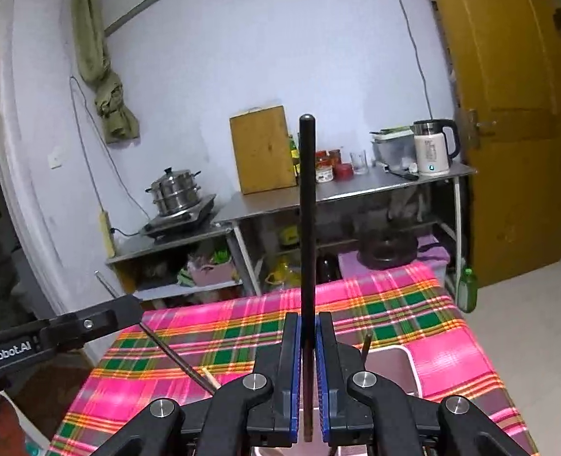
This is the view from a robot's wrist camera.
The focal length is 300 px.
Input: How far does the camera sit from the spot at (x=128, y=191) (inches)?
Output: About 66.4 inches.
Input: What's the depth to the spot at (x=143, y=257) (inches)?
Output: Looks like 61.8 inches.
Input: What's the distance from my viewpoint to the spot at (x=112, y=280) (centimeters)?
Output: It's 140.7 centimeters away.
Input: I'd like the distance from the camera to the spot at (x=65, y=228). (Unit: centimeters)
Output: That's 115.1 centimeters.
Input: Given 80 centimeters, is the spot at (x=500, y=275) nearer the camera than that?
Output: No.
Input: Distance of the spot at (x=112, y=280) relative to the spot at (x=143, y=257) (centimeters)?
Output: Looks like 22.9 centimeters.
